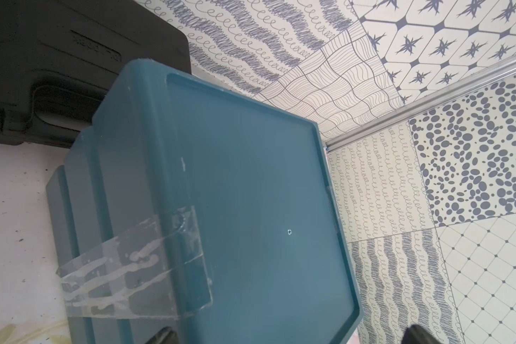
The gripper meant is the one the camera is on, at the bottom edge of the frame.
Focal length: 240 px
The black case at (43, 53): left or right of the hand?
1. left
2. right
1.
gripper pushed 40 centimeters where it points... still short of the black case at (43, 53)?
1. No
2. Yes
1.
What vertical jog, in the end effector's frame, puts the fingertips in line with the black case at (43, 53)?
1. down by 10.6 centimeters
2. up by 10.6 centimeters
2.
